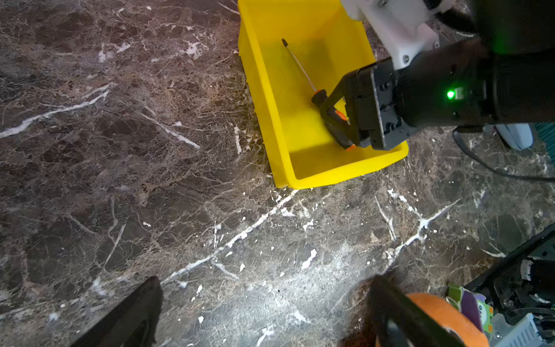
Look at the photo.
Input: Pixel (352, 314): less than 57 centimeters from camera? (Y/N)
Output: Y.
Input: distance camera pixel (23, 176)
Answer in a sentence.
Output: From the viewpoint of this photo, pixel (23, 176) is 21.5 centimeters away.
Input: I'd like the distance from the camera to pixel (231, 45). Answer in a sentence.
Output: Measured from the camera, pixel (231, 45) is 32.3 centimeters away.
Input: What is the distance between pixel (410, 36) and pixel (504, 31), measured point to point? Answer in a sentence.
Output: As the crow flies, pixel (410, 36) to pixel (504, 31) is 6.9 centimeters.
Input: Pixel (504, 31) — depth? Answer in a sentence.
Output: The depth of pixel (504, 31) is 10.2 centimeters.
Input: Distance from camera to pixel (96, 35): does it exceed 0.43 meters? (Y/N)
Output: N.
